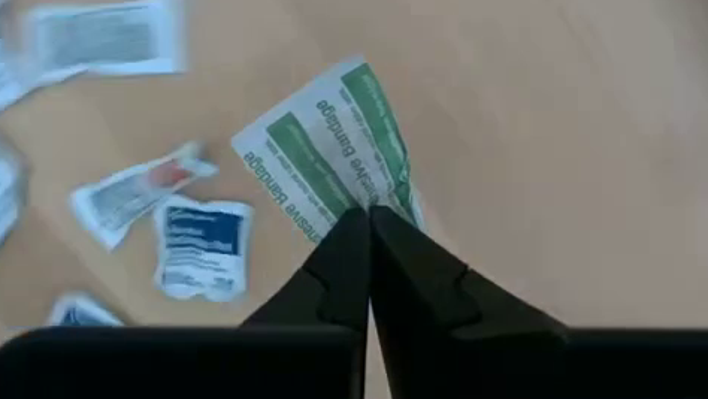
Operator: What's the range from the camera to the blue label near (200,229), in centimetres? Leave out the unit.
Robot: 21.4
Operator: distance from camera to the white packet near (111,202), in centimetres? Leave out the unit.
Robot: 20.9
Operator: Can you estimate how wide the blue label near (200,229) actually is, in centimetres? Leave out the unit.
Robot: 1.7
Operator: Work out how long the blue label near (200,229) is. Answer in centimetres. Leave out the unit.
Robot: 3.1
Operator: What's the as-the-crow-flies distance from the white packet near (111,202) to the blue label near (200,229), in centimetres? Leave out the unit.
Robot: 4.0
